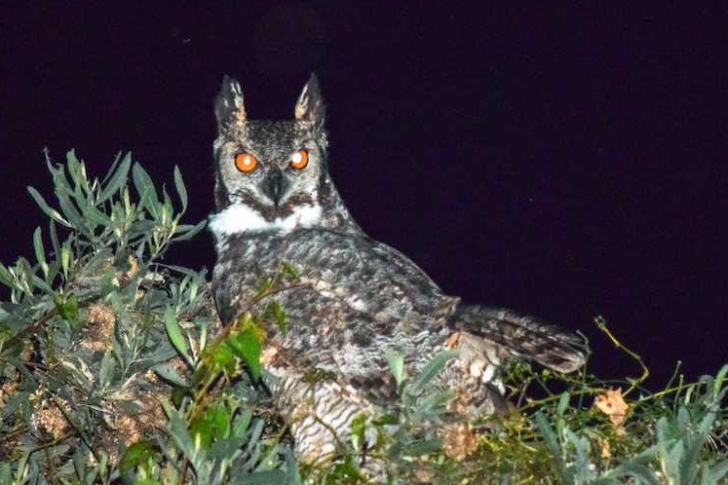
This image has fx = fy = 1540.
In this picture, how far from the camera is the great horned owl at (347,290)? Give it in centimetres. Roughly 173cm
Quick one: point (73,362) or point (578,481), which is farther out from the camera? Point (73,362)
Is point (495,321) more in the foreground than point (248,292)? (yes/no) Yes
